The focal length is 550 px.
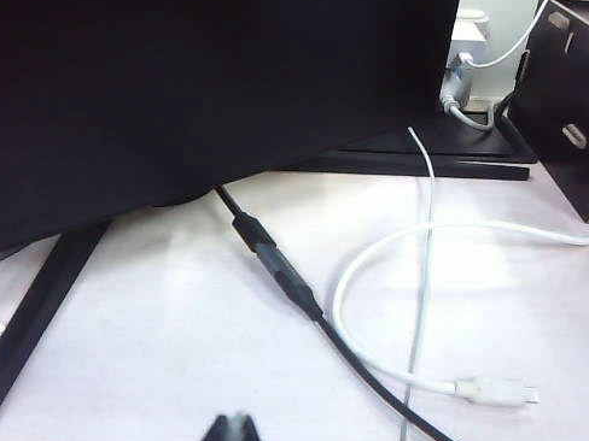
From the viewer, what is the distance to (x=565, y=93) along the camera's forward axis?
44.1 cm

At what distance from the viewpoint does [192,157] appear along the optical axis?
0.317 meters

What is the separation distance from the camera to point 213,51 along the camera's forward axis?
284 millimetres

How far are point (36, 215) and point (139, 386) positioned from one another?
10.0cm

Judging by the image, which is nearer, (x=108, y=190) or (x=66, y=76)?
(x=66, y=76)

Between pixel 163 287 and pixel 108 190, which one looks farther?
pixel 163 287

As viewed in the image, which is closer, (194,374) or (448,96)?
(194,374)

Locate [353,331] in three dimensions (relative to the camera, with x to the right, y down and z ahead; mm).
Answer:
(32, 62, 303)

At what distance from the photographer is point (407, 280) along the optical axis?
1.120 ft

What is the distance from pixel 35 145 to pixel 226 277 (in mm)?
132

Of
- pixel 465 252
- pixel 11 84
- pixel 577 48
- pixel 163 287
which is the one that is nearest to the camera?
pixel 11 84

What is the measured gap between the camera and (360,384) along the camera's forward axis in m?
0.273

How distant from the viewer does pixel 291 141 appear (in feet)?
1.168

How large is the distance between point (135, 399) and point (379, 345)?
0.416 feet

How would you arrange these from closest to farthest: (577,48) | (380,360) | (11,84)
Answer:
1. (11,84)
2. (380,360)
3. (577,48)

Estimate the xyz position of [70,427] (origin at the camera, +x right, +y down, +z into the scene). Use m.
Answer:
(-0.099, 0.092, 0.245)

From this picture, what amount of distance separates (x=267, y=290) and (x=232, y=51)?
138 millimetres

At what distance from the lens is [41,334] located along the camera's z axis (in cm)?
28.9

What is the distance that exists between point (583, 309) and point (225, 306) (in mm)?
212

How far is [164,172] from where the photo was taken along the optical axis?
0.311 meters

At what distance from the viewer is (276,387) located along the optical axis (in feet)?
0.882

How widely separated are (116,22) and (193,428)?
0.186 metres

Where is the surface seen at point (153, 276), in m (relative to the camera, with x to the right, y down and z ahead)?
(-0.085, 0.034, 0.332)
